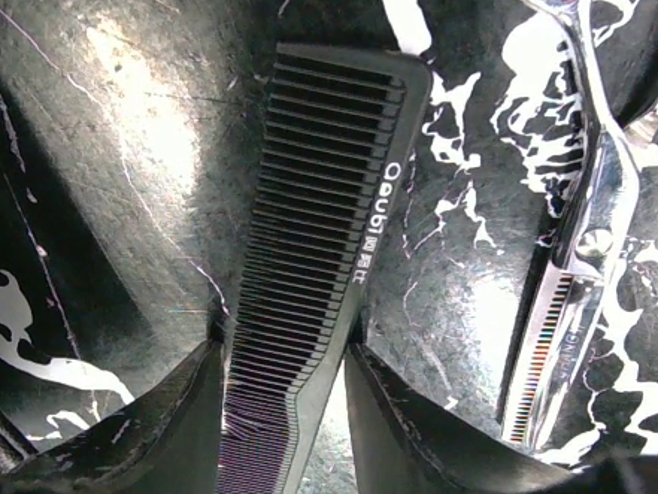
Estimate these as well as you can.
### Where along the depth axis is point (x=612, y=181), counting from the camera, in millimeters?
113 millimeters

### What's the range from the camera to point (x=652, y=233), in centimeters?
13.0 centimeters

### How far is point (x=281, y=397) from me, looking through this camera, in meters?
0.158 meters

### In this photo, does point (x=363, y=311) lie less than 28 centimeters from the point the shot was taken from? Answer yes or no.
yes

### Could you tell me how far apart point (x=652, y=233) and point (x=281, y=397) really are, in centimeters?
9.8 centimeters

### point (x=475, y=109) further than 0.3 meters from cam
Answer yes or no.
no

